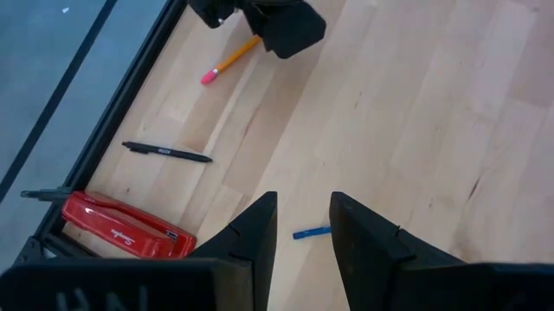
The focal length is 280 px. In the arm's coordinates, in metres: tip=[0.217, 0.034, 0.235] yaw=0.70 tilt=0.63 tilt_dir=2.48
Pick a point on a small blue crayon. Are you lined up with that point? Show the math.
Small blue crayon: pixel (312, 232)
Going straight down, the gripper lands at: (318, 226)
Gap right in the picture: about -0.007 m
Gap up in the picture: about -0.007 m
Picture right, in the arm's axes = (cos(yaw), sin(yaw)) = (cos(0.70), sin(0.70)) = (0.765, 0.644)
Picture up, in the arm's axes = (-sin(yaw), cos(yaw)) = (-0.644, 0.765)
Move = gap right * picture right + gap up * picture up = -0.007 * (0.765, 0.644) + (-0.007) * (-0.644, 0.765) = (-0.001, -0.010) m
Goal = tip + move = (0.217, 0.034) + (-0.001, -0.010) = (0.216, 0.024) m
Length of the move = sqrt((-0.001)^2 + (-0.010)^2) = 0.010 m
Lined up (within 0.02 m)? 0.010 < 0.02, so yes
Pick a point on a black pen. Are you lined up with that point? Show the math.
Black pen: pixel (167, 153)
Going straight down, the gripper lands at: (318, 226)
Gap right in the picture: about -0.211 m
Gap up in the picture: about 0.103 m
Picture right, in the arm's axes = (cos(yaw), sin(yaw)) = (cos(0.70), sin(0.70)) = (0.765, 0.644)
Picture up, in the arm's axes = (-sin(yaw), cos(yaw)) = (-0.644, 0.765)
Move = gap right * picture right + gap up * picture up = -0.211 * (0.765, 0.644) + 0.103 * (-0.644, 0.765) = (-0.228, -0.057) m
Goal = tip + move = (0.217, 0.034) + (-0.228, -0.057) = (-0.011, -0.023) m
Length of the move = sqrt((-0.228)^2 + (-0.057)^2) = 0.235 m
Lined up (within 0.02 m)? 0.235 >= 0.02, so no
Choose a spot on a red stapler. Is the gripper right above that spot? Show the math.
Red stapler: pixel (121, 226)
Going straight down, the gripper lands at: (318, 226)
Gap right in the picture: about -0.232 m
Gap up in the picture: about -0.001 m
Picture right, in the arm's axes = (cos(yaw), sin(yaw)) = (cos(0.70), sin(0.70)) = (0.765, 0.644)
Picture up, in the arm's axes = (-sin(yaw), cos(yaw)) = (-0.644, 0.765)
Move = gap right * picture right + gap up * picture up = -0.232 * (0.765, 0.644) + (-0.001) * (-0.644, 0.765) = (-0.177, -0.150) m
Goal = tip + move = (0.217, 0.034) + (-0.177, -0.150) = (0.040, -0.116) m
Length of the move = sqrt((-0.177)^2 + (-0.150)^2) = 0.232 m
Lined up (within 0.02 m)? 0.232 >= 0.02, so no
